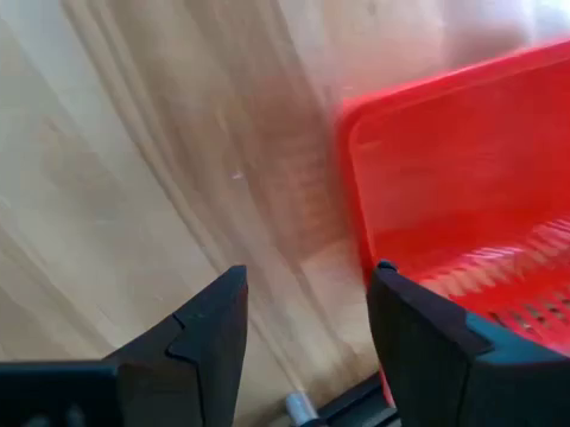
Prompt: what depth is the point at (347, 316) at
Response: Approximately 19.5 centimeters.

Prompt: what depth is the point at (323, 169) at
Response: Approximately 15.9 centimeters.

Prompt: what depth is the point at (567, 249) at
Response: Approximately 19.3 centimeters.

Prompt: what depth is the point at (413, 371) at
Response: Approximately 7.8 centimeters.

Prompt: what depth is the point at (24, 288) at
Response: Approximately 13.3 centimeters.

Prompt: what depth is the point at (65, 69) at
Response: Approximately 11.4 centimeters.

